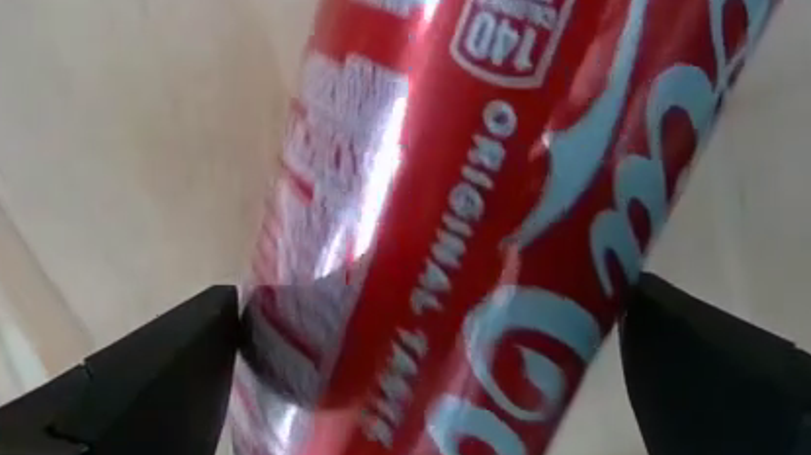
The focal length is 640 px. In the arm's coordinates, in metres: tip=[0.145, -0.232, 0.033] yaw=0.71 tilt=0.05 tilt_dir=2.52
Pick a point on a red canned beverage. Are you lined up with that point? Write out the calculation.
Red canned beverage: pixel (503, 200)
Going straight down, the gripper lands at: (408, 314)
Error right in the picture: about 0.009 m
Error up in the picture: about 0.029 m
Picture right, in the arm's axes = (cos(yaw), sin(yaw)) = (cos(0.71), sin(0.71)) = (0.758, 0.652)
Picture up, in the arm's axes = (-sin(yaw), cos(yaw)) = (-0.652, 0.758)
Move = error right * picture right + error up * picture up = 0.009 * (0.758, 0.652) + 0.029 * (-0.652, 0.758) = (-0.012, 0.028) m
Goal = tip + move = (0.145, -0.232) + (-0.012, 0.028) = (0.133, -0.204) m
Distance to move = sqrt((-0.012)^2 + 0.028^2) = 0.030 m
Lined up (within 0.02 m)? 0.030 >= 0.02, so no
